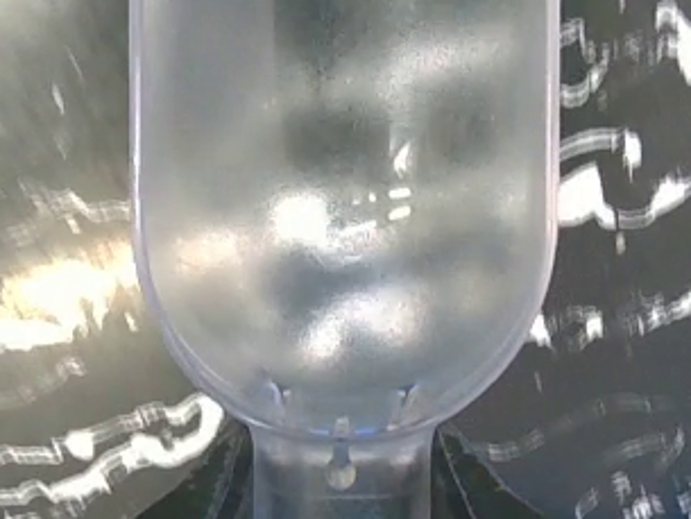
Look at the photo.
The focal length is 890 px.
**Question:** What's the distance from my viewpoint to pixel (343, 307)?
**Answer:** 11.8 cm

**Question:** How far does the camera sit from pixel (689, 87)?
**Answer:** 24.0 cm

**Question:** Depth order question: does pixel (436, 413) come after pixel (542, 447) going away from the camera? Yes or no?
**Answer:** no

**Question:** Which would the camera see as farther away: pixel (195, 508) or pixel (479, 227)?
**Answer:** pixel (479, 227)

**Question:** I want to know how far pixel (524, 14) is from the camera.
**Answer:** 12.6 cm

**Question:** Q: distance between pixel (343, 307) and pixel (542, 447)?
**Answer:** 19.3 cm

